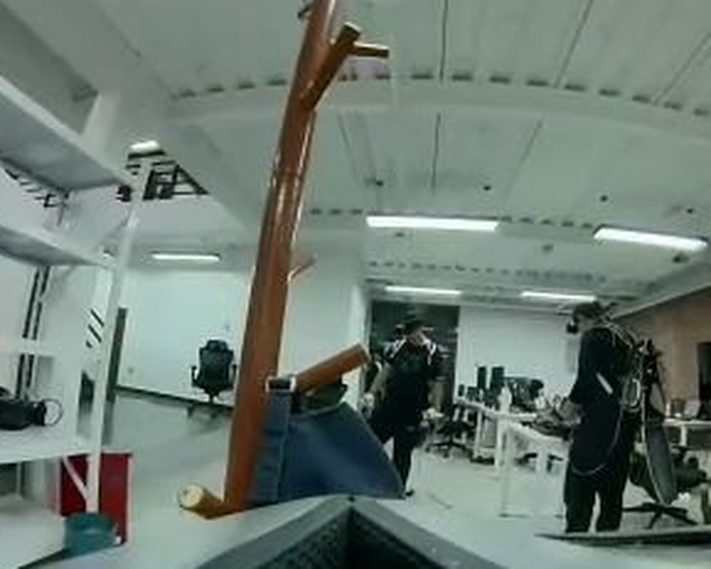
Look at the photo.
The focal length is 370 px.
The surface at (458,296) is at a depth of 5.09m.
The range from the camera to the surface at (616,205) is 3.19m.
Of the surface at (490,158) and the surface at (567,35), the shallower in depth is the surface at (567,35).
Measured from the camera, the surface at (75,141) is 1.23m away.
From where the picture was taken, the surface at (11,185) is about 3.14m away.
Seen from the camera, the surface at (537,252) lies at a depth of 4.44m.
